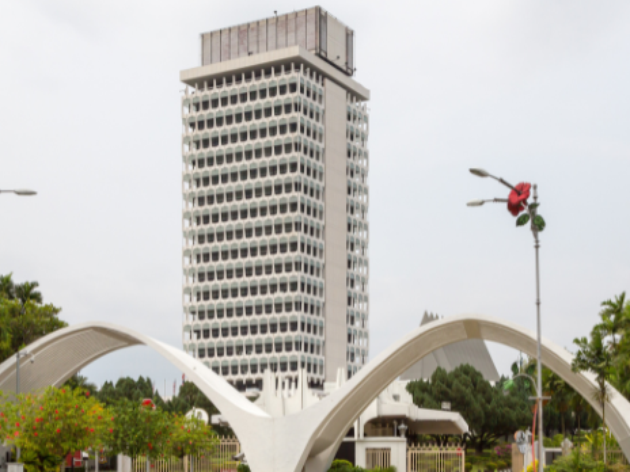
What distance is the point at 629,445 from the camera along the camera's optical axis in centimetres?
3612

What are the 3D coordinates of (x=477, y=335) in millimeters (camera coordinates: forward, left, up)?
(43413, -6821, -4195)

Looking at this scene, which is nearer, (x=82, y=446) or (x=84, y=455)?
(x=82, y=446)

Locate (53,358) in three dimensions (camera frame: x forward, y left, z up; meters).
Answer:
(48.55, 12.16, -5.72)

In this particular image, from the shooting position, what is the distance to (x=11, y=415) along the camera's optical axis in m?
33.4

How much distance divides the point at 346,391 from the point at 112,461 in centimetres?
2373

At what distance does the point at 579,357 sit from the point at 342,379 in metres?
30.9

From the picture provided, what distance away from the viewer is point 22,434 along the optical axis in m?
33.8

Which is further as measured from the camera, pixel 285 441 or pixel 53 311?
pixel 53 311

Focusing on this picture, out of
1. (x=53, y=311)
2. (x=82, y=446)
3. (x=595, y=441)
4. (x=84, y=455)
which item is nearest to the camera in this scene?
(x=82, y=446)

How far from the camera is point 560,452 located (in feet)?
207

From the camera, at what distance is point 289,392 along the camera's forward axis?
75001mm

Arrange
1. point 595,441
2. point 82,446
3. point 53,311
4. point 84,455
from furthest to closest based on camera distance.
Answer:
point 53,311
point 84,455
point 595,441
point 82,446

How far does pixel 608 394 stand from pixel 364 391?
12.4 m

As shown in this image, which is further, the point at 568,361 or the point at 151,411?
the point at 151,411

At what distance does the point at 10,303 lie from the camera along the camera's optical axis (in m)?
73.7

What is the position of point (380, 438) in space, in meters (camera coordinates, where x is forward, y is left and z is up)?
(57.90, -3.69, -11.35)

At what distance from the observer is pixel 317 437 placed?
4535 cm

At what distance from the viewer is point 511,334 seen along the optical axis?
41.3 meters

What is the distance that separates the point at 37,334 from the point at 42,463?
40646 mm

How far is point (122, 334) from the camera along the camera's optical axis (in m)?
47.2

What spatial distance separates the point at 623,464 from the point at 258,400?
3778 centimetres

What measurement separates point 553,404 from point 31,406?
3186cm
